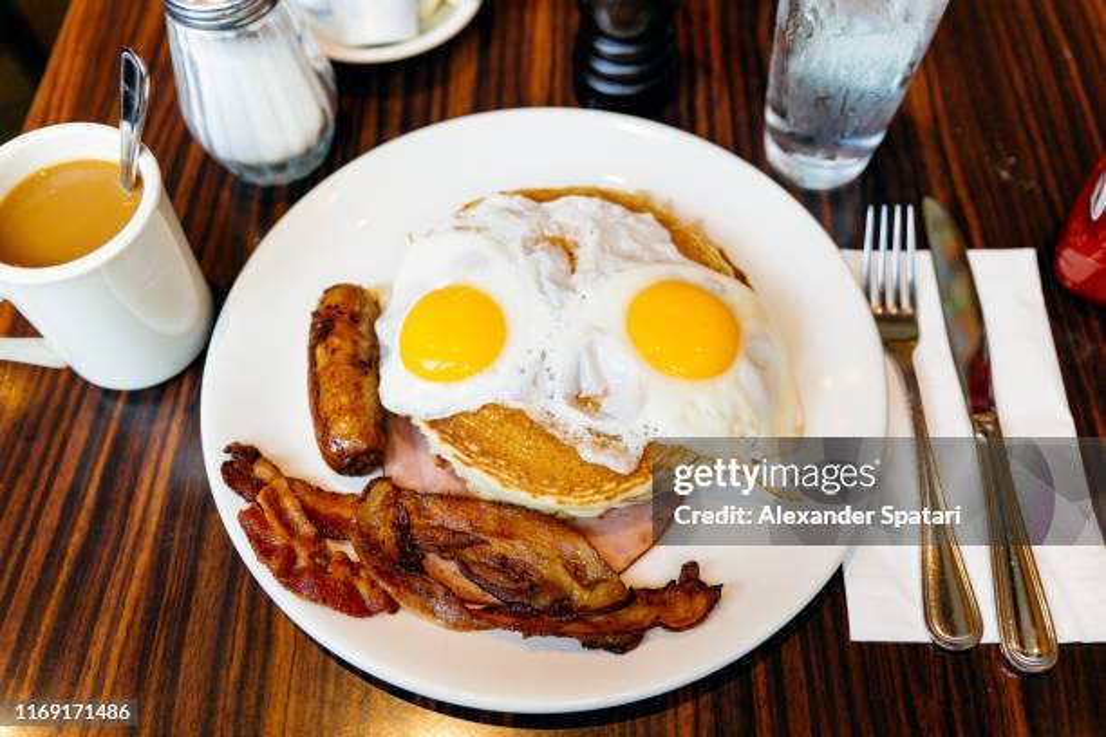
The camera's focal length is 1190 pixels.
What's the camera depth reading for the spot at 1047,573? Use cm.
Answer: 50 cm.
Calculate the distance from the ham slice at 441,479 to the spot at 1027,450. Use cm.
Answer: 26 cm.
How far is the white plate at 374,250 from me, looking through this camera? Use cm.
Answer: 58 cm.
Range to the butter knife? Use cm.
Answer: 52 cm.
